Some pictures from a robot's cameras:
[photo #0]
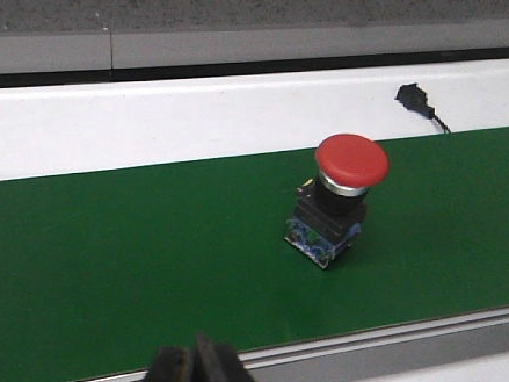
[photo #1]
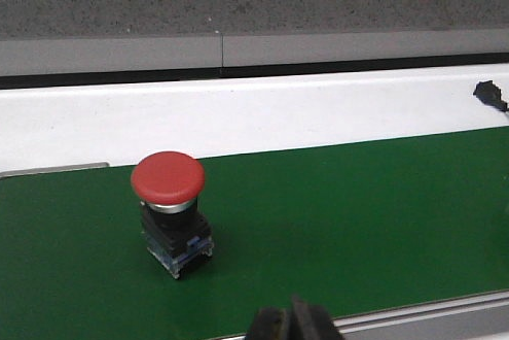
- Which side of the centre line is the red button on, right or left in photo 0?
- right
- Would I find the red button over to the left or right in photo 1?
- left
